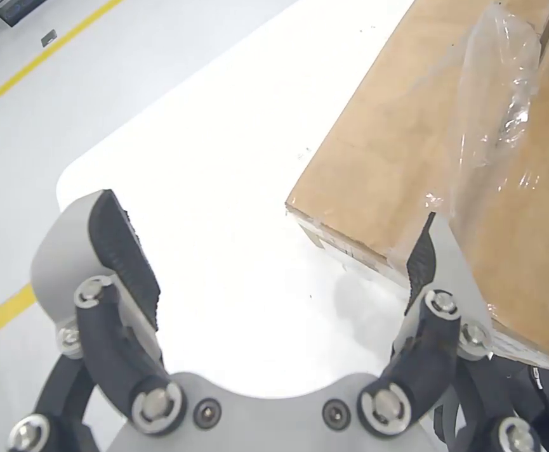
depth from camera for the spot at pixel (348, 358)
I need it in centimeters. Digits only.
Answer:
36.4
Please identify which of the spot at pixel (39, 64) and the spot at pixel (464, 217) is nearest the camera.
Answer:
spot at pixel (464, 217)
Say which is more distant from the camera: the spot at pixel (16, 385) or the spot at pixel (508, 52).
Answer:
spot at pixel (16, 385)
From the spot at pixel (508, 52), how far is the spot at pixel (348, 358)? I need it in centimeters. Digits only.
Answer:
34.6
